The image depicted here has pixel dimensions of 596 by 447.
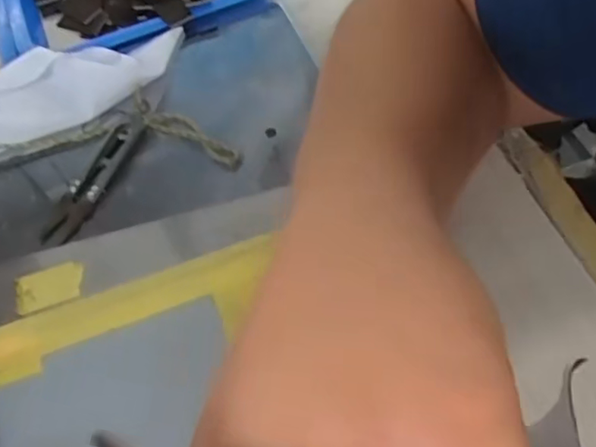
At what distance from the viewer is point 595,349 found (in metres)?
0.326

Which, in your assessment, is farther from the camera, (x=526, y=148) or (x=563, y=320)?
(x=526, y=148)

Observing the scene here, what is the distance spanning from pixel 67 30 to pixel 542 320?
41.6 cm

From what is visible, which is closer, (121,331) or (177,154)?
(121,331)

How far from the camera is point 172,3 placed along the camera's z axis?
44.4cm

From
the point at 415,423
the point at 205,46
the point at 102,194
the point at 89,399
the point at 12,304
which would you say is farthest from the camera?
the point at 205,46

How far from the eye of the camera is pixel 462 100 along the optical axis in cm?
27.6

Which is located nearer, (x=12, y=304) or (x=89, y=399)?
(x=89, y=399)

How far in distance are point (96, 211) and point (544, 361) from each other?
0.286m

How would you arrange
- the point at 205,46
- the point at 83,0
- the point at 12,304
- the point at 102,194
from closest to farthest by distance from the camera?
the point at 12,304, the point at 102,194, the point at 205,46, the point at 83,0

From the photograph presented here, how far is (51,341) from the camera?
32.5 centimetres

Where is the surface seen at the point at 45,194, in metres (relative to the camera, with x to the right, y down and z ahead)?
(-0.164, -0.019, 0.374)

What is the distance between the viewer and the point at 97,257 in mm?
351

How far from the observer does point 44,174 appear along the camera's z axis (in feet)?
1.257

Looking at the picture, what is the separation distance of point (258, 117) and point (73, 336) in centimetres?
18.4

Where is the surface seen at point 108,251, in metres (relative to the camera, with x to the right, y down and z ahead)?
(-0.116, 0.017, 0.353)

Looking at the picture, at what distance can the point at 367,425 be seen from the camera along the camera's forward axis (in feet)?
0.418

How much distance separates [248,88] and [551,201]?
0.224 meters

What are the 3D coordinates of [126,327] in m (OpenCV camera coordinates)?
(-0.097, 0.059, 0.328)

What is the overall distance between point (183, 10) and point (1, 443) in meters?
0.319

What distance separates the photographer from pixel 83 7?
19.00 inches

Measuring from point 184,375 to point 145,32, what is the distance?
0.267 metres

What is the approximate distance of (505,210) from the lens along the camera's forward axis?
37.1cm
